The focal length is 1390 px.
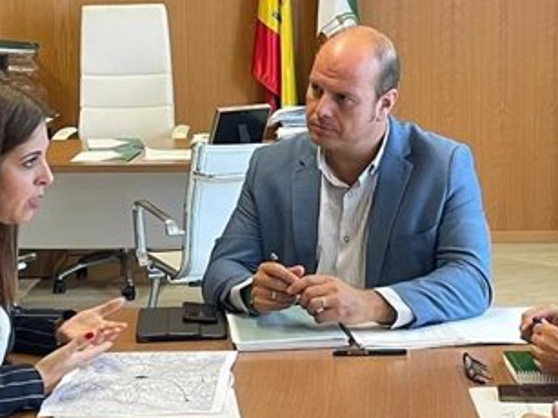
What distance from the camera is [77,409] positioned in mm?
2347

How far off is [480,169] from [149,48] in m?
1.96

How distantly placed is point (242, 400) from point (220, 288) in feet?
2.16

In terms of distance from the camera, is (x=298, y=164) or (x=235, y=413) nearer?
(x=235, y=413)

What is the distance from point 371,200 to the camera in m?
3.15

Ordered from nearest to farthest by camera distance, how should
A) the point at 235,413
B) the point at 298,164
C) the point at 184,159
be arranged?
the point at 235,413 < the point at 298,164 < the point at 184,159

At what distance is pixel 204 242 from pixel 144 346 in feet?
7.24

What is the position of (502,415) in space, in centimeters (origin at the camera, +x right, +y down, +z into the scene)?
(37, 34, 230)

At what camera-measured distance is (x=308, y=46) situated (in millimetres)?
7459

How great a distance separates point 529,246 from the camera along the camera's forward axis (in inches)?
294

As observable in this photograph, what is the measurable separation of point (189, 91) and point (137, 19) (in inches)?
33.5

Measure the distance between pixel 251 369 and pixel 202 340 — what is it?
0.24 metres

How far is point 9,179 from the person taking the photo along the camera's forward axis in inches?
96.0

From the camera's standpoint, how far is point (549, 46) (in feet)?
24.2

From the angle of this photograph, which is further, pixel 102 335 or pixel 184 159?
pixel 184 159

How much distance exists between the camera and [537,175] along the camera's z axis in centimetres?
748

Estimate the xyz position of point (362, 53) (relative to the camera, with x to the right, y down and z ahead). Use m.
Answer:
(0.19, -0.35, 3.12)

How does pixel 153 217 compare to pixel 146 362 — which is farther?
pixel 153 217

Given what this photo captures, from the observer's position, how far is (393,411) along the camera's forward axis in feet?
7.64

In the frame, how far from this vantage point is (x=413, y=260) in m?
3.11

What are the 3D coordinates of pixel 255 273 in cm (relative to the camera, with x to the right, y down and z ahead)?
(-5, 14, 305)

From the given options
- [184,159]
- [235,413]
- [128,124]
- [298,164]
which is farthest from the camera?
[128,124]

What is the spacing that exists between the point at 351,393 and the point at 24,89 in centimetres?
81
